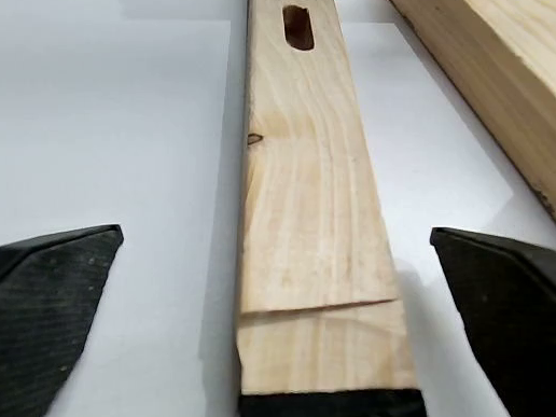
> Which is farther from the spot the photo was taken from, pixel (418, 338) or pixel (305, 10)?
pixel (305, 10)
> Compute the depth of pixel (262, 102) in camera coordinates. In inches, please.
about 3.7in
> At what distance from the camera does pixel (188, 83) appear in inches?
about 5.4in
> Of pixel (534, 194) and pixel (350, 102), which lies nearer to the camera?
pixel (350, 102)
> Has pixel (196, 413) got more than 2in of space between it and the camera?
yes
> What's the straight distance from pixel (534, 194) over to pixel (262, 102) in inches?
about 4.2in
